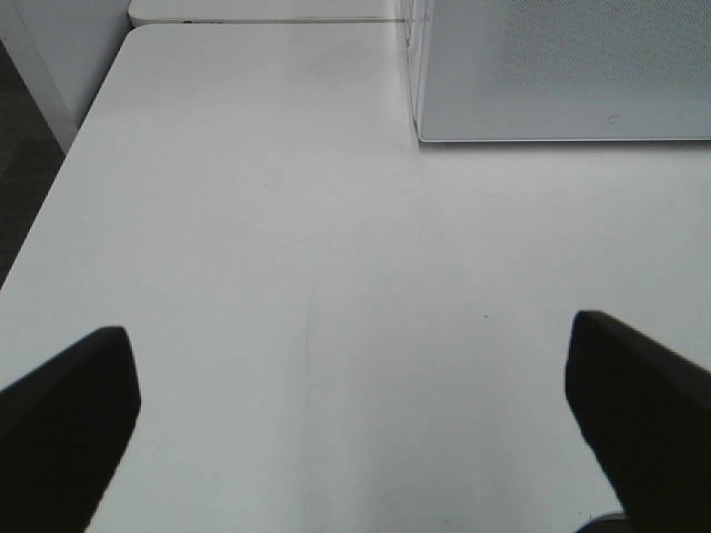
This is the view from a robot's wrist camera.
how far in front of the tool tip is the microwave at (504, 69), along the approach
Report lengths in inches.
15.1

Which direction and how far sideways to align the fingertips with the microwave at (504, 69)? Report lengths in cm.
13.4 right

